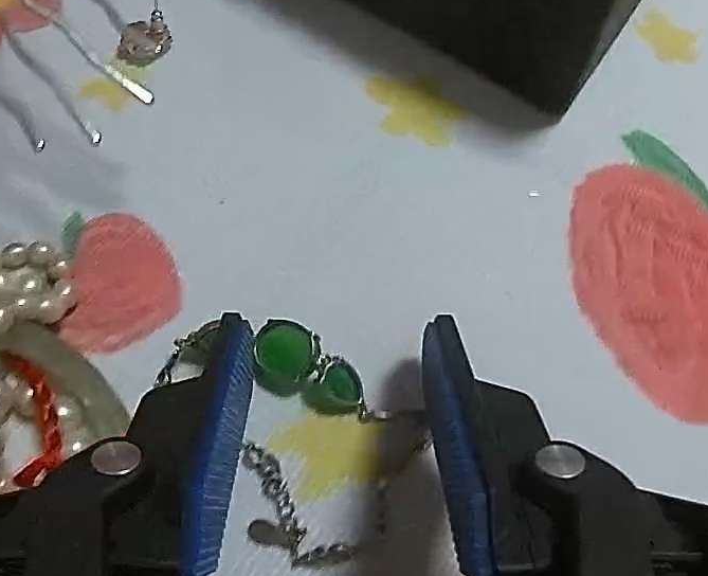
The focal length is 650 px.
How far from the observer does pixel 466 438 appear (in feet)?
0.296

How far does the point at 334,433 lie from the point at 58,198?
8.6 centimetres

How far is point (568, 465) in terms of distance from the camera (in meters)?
0.080

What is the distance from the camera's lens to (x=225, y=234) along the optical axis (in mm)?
147

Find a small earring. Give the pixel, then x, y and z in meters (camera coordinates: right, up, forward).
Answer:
(145, 38), at (-0.061, 0.071, 0.174)

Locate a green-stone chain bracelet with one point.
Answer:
(303,362)

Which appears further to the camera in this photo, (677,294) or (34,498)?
(677,294)

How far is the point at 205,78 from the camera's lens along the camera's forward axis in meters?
0.169

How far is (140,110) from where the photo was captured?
162 millimetres

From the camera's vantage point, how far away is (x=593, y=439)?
0.132m

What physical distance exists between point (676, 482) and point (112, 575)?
0.379ft

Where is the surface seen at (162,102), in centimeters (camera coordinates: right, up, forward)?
(-5.1, 4.9, 16.4)

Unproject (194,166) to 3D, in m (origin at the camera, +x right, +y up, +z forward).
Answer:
(-0.039, 0.029, 0.155)

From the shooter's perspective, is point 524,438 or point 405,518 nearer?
point 524,438

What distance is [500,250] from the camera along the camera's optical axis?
15.2 cm

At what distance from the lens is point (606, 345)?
0.467 feet

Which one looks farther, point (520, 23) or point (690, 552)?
point (520, 23)

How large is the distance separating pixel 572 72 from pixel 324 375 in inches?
3.90

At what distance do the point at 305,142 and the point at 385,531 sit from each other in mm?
95
